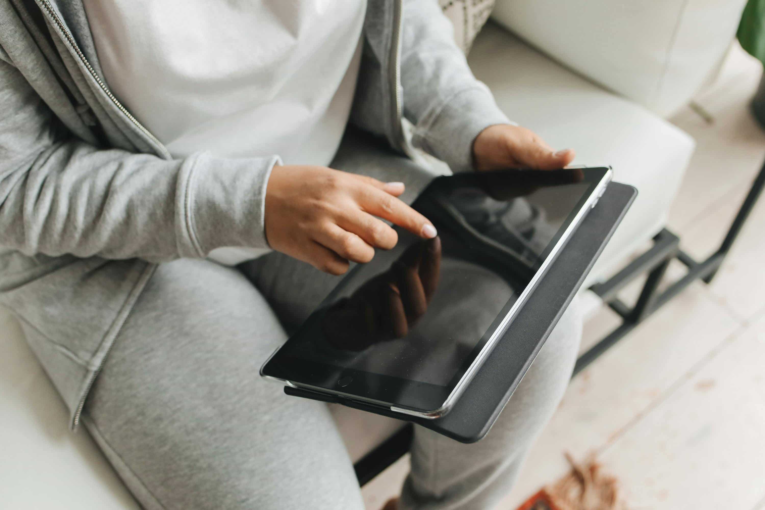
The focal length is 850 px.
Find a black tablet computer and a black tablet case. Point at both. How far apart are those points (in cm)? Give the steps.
Black tablet computer: at (438, 290), depth ≈ 57.7 cm
Black tablet case: at (520, 329), depth ≈ 54.3 cm
Offset across the image ≈ 5.5 cm
Depth offset = 57.7 − 54.3 = 3.4 cm
Total distance = √(offset across the image² + depth offset²) = √(5.5² + 3.4²) = 6.5 cm
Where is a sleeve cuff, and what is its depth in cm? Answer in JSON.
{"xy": [226, 203], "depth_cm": 56.8}
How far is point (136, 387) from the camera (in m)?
0.603
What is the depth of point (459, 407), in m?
0.515
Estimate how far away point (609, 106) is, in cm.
82.2
